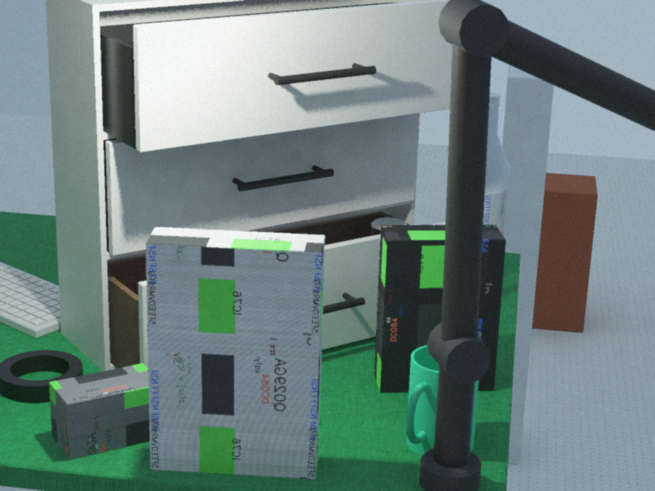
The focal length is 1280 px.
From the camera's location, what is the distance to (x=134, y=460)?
150.2cm

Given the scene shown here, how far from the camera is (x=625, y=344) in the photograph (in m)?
4.141

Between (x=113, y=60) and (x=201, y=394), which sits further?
(x=113, y=60)

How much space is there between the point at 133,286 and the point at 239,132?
305mm

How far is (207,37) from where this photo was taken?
153.3 cm

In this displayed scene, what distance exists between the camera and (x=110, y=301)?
1.695 m

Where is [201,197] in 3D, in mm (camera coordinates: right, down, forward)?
(-168, -64, 1702)

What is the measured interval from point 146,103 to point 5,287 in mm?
561

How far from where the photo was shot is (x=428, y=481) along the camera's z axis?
4.725ft

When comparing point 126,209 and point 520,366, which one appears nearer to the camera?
point 126,209

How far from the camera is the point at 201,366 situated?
4.699 ft

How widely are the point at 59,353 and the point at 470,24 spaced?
2.524 ft

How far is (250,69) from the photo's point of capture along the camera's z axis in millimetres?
1580

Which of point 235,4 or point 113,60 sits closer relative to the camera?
point 113,60

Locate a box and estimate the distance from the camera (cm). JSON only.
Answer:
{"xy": [101, 411], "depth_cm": 149.8}

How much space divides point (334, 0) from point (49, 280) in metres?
0.624

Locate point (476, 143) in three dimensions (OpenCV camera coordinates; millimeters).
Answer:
(151, -104, 1307)

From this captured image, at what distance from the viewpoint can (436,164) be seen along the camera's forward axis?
602.5cm
